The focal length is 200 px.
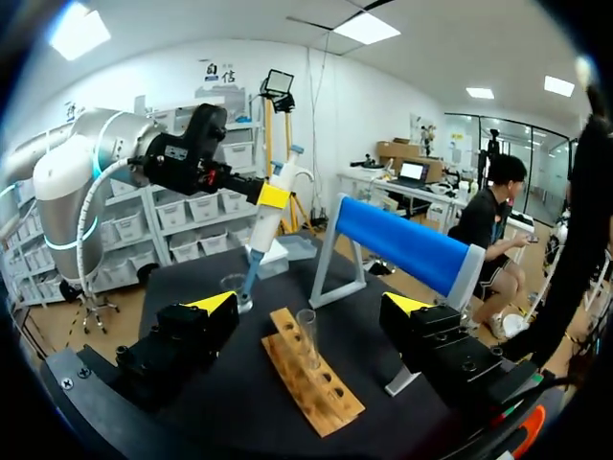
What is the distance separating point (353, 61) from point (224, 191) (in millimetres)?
2874

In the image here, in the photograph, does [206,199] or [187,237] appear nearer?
[206,199]

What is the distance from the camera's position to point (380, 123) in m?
3.092

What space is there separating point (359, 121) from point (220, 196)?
7.866 ft

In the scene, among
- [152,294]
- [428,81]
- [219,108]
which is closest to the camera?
[219,108]

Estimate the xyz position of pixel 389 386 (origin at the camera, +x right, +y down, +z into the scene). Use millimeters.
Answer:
(135, 279, 241)

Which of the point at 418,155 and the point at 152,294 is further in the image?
the point at 418,155

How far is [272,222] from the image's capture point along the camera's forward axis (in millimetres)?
256

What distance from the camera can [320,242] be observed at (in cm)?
78.4

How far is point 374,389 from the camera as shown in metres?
0.252

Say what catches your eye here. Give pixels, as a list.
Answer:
- wooden rack [311, 385]
- glass test tube [306, 347]

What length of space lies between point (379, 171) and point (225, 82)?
2069mm

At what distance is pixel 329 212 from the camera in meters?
3.042

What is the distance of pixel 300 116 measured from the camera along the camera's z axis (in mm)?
2362

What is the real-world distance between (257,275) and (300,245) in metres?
0.196

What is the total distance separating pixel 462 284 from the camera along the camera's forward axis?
6.95 inches

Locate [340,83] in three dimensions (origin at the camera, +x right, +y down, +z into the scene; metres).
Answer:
(0.453, -2.094, 2.492)

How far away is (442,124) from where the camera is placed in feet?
13.777
